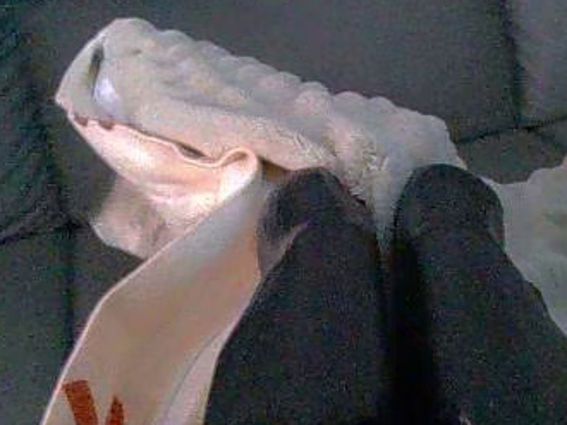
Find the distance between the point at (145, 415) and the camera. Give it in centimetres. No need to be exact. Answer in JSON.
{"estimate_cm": 10}
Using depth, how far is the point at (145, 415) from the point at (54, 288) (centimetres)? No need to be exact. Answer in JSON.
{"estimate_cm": 56}
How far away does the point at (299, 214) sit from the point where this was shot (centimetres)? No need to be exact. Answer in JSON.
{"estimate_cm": 9}
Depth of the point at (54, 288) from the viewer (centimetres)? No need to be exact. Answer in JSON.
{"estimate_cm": 62}
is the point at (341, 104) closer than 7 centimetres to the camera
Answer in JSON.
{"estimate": false}
